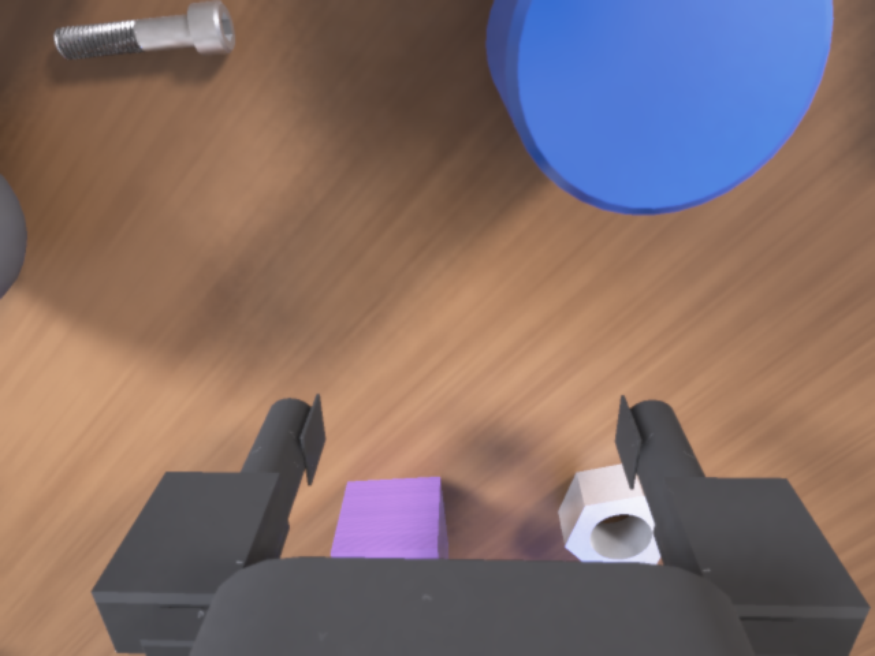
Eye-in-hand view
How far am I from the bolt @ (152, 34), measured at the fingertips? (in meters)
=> ~0.10 m
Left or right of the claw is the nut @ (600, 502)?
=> right
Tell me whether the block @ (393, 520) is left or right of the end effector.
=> left
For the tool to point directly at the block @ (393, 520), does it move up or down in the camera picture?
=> down
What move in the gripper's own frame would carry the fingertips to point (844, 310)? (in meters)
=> right by 0.09 m, up by 0.01 m and forward by 0.03 m
